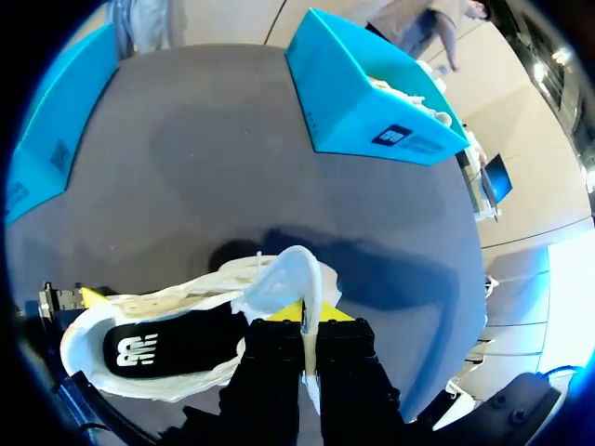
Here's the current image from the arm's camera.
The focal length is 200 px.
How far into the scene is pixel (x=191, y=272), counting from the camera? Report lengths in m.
about 0.179 m

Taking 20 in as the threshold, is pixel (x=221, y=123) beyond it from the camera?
no

